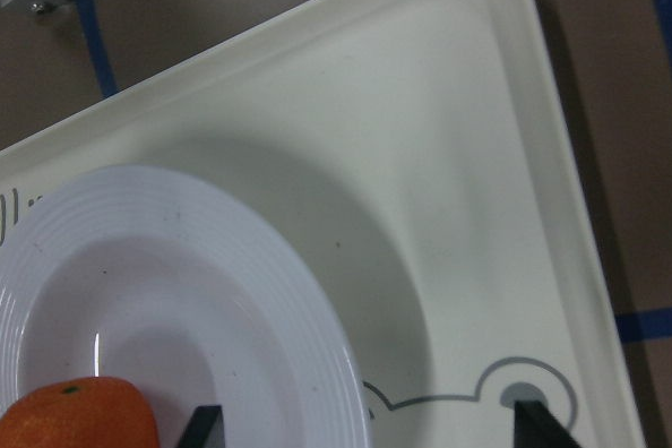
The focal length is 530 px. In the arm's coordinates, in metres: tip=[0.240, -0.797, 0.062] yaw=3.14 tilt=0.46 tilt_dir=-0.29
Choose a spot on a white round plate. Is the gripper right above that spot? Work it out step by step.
White round plate: pixel (139, 275)
Spot straight below the gripper: (416, 374)
Error right in the picture ≈ -0.134 m
Error up in the picture ≈ 0.039 m
Picture right, in the arm's axes = (cos(yaw), sin(yaw)) = (cos(3.14), sin(3.14)) = (-1.000, 0.002)
Picture up, in the arm's axes = (-sin(yaw), cos(yaw)) = (-0.002, -1.000)
Move = error right * picture right + error up * picture up = -0.134 * (-1.000, 0.002) + 0.039 * (-0.002, -1.000) = (0.134, -0.039) m
New position = tip + move = (0.240, -0.797) + (0.134, -0.039) = (0.374, -0.836) m
Distance to move = sqrt(0.134^2 + (-0.039)^2) = 0.140 m
Lined up (within 0.02 m)? 0.140 >= 0.02, so no
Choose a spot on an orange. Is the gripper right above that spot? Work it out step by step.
Orange: pixel (79, 433)
Spot straight below the gripper: (416, 374)
Error right in the picture ≈ -0.124 m
Error up in the picture ≈ -0.022 m
Picture right, in the arm's axes = (cos(yaw), sin(yaw)) = (cos(3.14), sin(3.14)) = (-1.000, 0.002)
Picture up, in the arm's axes = (-sin(yaw), cos(yaw)) = (-0.002, -1.000)
Move = error right * picture right + error up * picture up = -0.124 * (-1.000, 0.002) + (-0.022) * (-0.002, -1.000) = (0.124, 0.022) m
New position = tip + move = (0.240, -0.797) + (0.124, 0.022) = (0.364, -0.775) m
Distance to move = sqrt(0.124^2 + 0.022^2) = 0.126 m
Lined up (within 0.02 m)? 0.126 >= 0.02, so no
